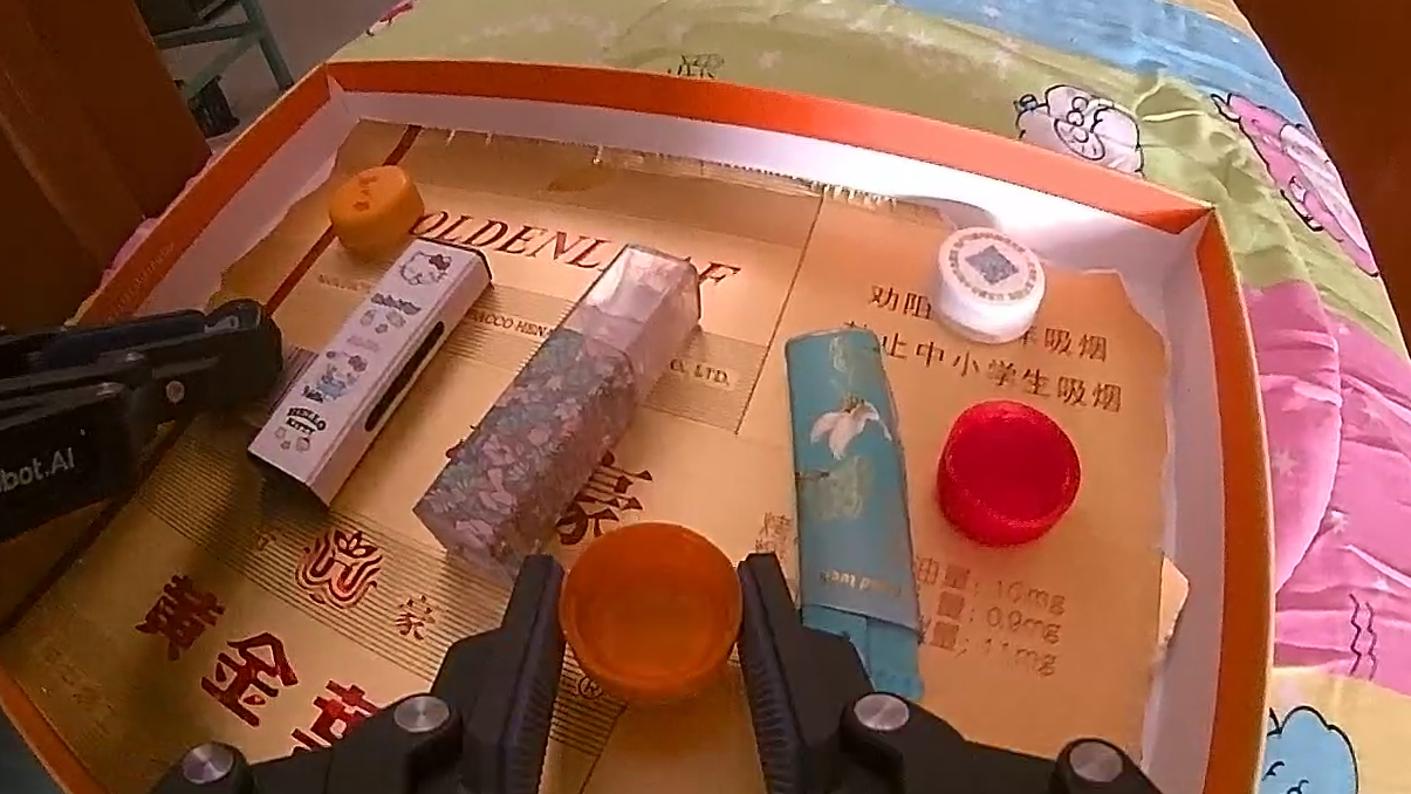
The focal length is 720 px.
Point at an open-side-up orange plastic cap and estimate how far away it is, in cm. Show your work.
Position in the image: (651, 610)
Edge pixels: (649, 521), (649, 703)
Size in the image = 703 - 521 = 182 px
Real size ≈ 3.0 cm
Depth = focal length · real size / size in the image = 720 · 3.0 / 182 = 11.9 cm
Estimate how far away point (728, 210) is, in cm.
20.1
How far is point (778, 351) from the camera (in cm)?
17.0
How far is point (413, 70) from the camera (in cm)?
22.2
